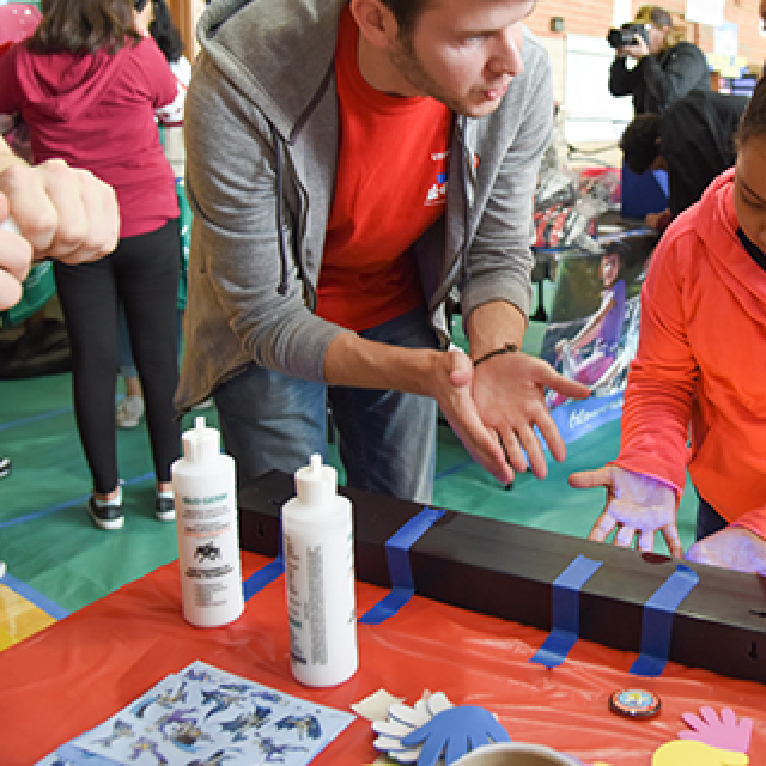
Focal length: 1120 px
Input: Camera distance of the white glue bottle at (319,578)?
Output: 0.93 m.
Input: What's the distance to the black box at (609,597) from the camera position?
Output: 0.99 m.
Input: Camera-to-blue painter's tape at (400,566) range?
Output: 1.07 m.
